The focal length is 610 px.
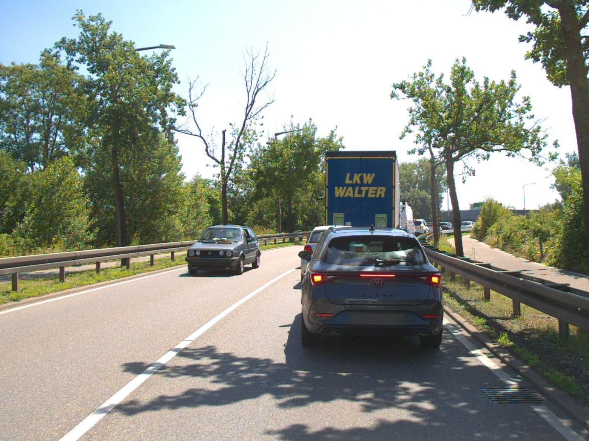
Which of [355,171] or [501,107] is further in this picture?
[355,171]

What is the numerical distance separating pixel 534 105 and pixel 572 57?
42.1 feet

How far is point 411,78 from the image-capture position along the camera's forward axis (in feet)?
54.8

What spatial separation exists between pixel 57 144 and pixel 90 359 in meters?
41.7

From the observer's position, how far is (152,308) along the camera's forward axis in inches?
429

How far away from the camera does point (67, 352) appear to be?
7189mm

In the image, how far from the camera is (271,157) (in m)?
41.9

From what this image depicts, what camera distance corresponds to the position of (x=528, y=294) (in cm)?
753

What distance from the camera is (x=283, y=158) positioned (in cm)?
4135

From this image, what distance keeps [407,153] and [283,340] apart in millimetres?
12081

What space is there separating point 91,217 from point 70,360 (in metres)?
28.2

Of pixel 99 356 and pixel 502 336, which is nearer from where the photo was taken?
pixel 99 356

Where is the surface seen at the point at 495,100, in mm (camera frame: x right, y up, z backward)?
(5422, 3078, -16260)

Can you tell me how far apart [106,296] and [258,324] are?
4685 mm

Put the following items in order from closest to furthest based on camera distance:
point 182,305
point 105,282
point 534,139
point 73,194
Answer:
point 182,305
point 105,282
point 534,139
point 73,194

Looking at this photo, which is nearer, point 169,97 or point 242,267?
point 242,267

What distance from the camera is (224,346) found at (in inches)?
295

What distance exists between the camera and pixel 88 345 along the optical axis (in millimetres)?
7610

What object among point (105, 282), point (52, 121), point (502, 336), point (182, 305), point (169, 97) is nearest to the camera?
point (502, 336)

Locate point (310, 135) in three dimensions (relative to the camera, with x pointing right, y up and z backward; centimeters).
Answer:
(112, 569, -4257)

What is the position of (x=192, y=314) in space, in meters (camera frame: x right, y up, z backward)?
(-1.74, -1.53, -10.48)

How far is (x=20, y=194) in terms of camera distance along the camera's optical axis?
3621 centimetres

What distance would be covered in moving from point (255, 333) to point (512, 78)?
11.0 m
